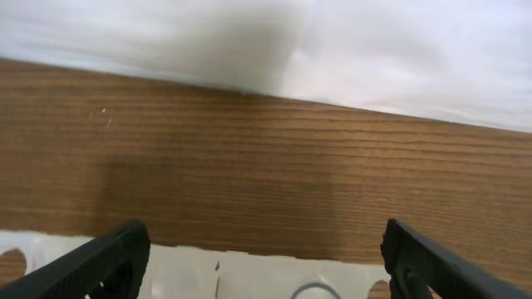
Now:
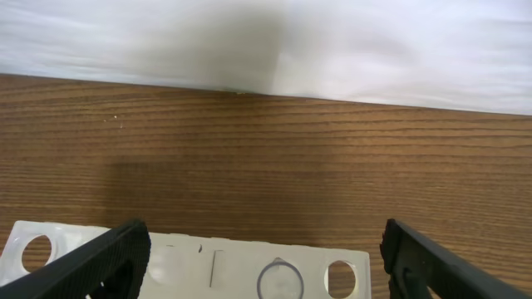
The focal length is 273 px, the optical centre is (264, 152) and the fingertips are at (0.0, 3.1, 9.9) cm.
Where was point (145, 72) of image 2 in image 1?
[139, 64]
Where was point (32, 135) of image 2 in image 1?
[5, 126]
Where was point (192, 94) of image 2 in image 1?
[192, 90]
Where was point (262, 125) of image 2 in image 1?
[267, 130]
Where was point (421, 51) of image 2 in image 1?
[443, 58]
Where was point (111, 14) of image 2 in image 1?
out of view
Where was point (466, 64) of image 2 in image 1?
[493, 75]
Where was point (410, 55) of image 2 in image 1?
[434, 61]
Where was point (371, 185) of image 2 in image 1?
[383, 201]
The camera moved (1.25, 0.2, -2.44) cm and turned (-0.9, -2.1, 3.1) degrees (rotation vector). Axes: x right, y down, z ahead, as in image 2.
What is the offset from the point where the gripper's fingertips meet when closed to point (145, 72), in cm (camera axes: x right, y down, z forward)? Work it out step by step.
In image 1: (139, 64)
Lens distortion: small
Without the rotation = (139, 64) rotated by (0.9, 2.1, -3.1) degrees = (146, 67)
Disparity in y = 67 - 72 = -5 px, too small to triangulate
Depth by eye: about 25.3 cm
Right of the camera: about -11.2 cm
Down from the camera: about -7.4 cm
Offset = (right, down, depth) - fingertips = (-11.2, -7.4, 25.3) - (0.0, 3.1, 9.9) = (-11.2, -10.5, 15.4) cm
If I closed now, would that point be between the fingertips? no
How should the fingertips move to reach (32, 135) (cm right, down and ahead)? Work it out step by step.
In image 1: (5, 126)
Lens distortion: small
Without the rotation = (5, 126) rotated by (0.9, 2.1, -3.1) degrees = (22, 136)
Disparity in x = 22 - 32 = -10 px
Pixels from centre = 22 - 264 = -242 px
Depth = (focal length * move right - pixels from centre * move ahead) / disparity = (273 * 1.25 - (-242) * (-2.44)) / (-10) = (341.25 - 590.48) / (-10) = -249.23 / (-10) = 24.9 cm
Right of the camera: about -21.4 cm
Down from the camera: about -1.5 cm
Offset = (right, down, depth) - fingertips = (-21.4, -1.5, 24.9) - (0.0, 3.1, 9.9) = (-21.4, -4.6, 15.0) cm
If I closed now, would that point be between the fingertips? no
